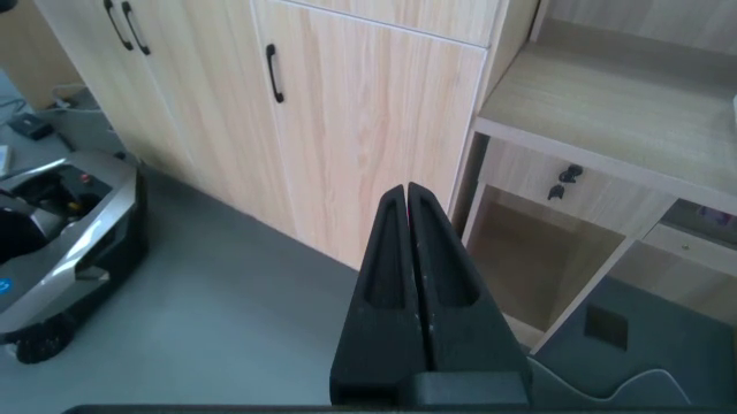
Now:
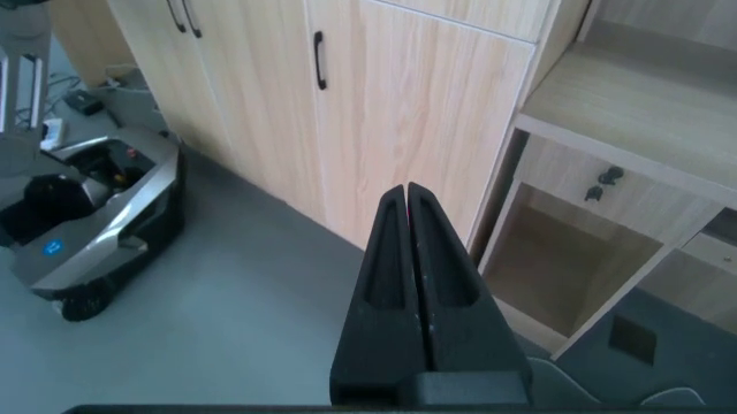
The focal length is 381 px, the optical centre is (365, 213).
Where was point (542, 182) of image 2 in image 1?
[506, 183]
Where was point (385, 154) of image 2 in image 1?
[349, 164]
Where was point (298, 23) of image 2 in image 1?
[249, 37]
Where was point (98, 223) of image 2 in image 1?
[52, 256]
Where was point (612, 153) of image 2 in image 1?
[570, 152]
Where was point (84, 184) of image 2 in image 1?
[33, 216]
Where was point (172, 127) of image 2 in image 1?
[129, 147]
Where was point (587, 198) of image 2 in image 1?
[550, 197]
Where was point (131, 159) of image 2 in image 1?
[85, 185]
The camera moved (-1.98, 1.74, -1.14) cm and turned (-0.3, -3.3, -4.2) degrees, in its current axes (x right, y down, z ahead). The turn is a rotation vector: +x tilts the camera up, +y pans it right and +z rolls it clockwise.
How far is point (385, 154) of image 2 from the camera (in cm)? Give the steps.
Match in image 1: (349, 164)
Lens distortion: small
With the camera's turn undone = (349, 164) rotated by (0.3, 3.3, 4.2) degrees = (375, 162)
Parallax in x = 375 − 385 = -10 px
Pixels from centre = 375 − 365 = 10 px
Depth = (focal length × move right − pixels from centre × move ahead) ÷ parallax = (381 × (-1.98) − 10 × (-1.14)) ÷ (-10) = (-754.38 − (-11.4)) ÷ (-10) = -742.98 ÷ (-10) = 74.3 cm
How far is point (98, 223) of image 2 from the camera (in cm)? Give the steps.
Match in image 1: (52, 256)
Lens distortion: small
With the camera's turn undone = (52, 256) rotated by (0.3, 3.3, 4.2) degrees = (85, 231)
Parallax in x = 85 − 98 = -13 px
Pixels from centre = 85 − 365 = -280 px
Depth = (focal length × move right − pixels from centre × move ahead) ÷ parallax = (381 × (-1.98) − (-280) × (-1.14)) ÷ (-13) = (-754.38 − 319.2) ÷ (-13) = -1073.58 ÷ (-13) = 82.6 cm
